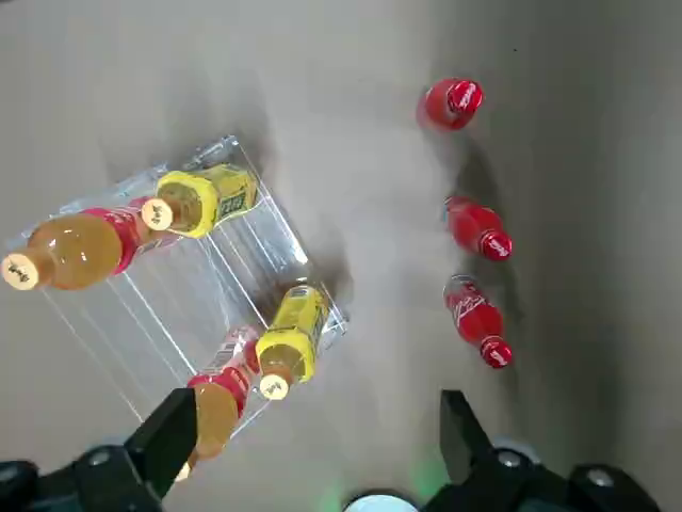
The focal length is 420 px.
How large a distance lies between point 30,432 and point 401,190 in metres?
0.760

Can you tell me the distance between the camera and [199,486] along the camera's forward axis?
72.4 centimetres

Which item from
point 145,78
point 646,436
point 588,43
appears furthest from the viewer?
point 646,436

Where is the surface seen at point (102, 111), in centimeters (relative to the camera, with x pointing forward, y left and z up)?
(55.6, 32.5, 20.4)

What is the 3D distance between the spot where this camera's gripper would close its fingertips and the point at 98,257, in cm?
28.5

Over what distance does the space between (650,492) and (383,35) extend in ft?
2.610

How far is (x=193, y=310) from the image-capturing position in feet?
2.063

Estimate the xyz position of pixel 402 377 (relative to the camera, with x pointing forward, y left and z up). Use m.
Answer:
(0.633, -0.091, -0.176)

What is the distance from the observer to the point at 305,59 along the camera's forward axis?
51.9cm

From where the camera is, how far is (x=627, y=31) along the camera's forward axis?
48.3 cm

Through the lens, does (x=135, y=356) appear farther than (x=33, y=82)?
Yes

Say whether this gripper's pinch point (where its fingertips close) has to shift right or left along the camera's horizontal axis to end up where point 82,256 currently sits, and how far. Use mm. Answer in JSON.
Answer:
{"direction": "left", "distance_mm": 207}

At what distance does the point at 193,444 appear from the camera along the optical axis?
0.463ft

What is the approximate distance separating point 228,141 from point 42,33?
274 mm

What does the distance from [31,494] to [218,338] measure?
1.851ft

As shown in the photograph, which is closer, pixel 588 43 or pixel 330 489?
pixel 588 43

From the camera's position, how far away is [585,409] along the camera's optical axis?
2.048ft

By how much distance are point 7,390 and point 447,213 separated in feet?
2.553

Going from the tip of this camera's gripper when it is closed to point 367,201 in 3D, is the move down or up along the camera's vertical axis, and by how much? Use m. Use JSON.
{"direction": "up", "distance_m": 0.133}

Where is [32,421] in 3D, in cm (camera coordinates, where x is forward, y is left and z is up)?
(71.3, 54.0, -27.8)

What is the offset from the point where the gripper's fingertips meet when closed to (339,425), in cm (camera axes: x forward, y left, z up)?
(51.0, -0.3, -21.2)

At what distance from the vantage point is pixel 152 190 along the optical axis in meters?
0.575

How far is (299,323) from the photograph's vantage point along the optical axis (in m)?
0.476

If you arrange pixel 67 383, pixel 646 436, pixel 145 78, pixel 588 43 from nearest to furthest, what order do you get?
pixel 588 43 → pixel 145 78 → pixel 646 436 → pixel 67 383

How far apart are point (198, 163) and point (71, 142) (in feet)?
0.607

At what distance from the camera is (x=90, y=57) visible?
538 millimetres

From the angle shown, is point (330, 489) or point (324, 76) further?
point (330, 489)
